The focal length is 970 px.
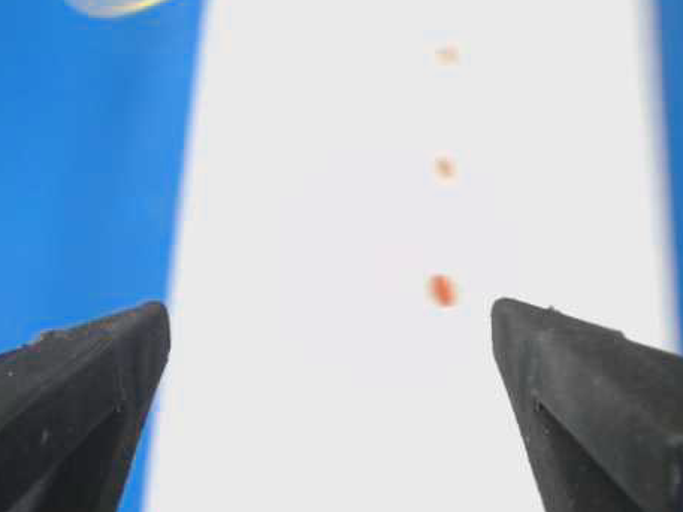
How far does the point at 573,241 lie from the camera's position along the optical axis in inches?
17.41

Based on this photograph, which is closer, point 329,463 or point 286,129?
point 329,463

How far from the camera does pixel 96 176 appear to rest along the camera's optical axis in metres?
0.42

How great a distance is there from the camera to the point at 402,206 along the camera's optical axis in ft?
1.42

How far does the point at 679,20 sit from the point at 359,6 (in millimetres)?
165

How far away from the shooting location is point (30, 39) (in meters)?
0.44

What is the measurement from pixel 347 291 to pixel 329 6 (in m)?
0.15

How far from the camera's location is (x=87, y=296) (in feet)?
1.29

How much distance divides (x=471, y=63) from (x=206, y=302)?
179mm

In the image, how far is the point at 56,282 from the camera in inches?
15.50

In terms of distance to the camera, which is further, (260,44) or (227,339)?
(260,44)

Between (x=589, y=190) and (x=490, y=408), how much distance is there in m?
0.12

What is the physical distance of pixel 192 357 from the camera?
39.1cm

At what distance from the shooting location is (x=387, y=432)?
1.283 feet

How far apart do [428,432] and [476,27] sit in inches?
8.17

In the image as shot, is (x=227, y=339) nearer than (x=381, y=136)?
Yes

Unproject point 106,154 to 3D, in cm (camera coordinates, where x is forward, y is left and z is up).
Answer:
(42.1, 10.1, 4.4)

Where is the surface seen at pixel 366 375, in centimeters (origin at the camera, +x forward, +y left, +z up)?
(39.9, -1.0, -4.9)

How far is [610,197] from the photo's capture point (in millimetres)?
456

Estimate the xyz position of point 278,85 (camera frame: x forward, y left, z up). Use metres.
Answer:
(0.450, 0.029, 0.079)

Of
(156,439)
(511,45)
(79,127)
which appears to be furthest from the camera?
(511,45)

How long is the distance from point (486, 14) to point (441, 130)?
7.5 cm

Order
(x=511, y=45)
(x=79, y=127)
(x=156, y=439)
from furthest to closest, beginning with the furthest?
(x=511, y=45) → (x=79, y=127) → (x=156, y=439)
